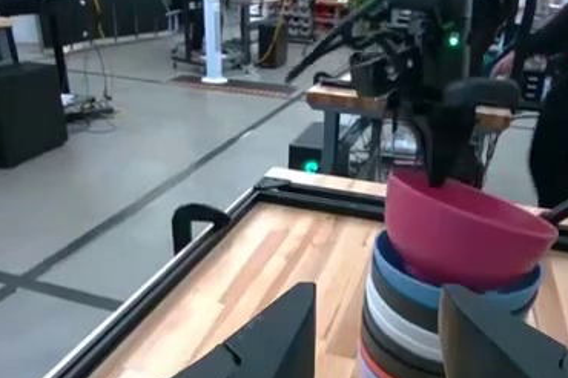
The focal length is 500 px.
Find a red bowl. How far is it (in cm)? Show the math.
Pixel: (468, 240)
Edge pixels: (386, 213), (536, 263)
Size in the image = √((536 - 386)² + (263 - 213)²) = 158 px
Actual size ≈ 12.5 cm
Depth = focal length × actual size / size in the image = 500 × 12.5 / 158 = 39.6 cm
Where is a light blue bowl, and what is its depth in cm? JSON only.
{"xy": [401, 280], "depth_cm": 40.4}
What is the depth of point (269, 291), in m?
0.717
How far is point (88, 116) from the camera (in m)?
4.253
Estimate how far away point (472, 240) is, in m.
0.373
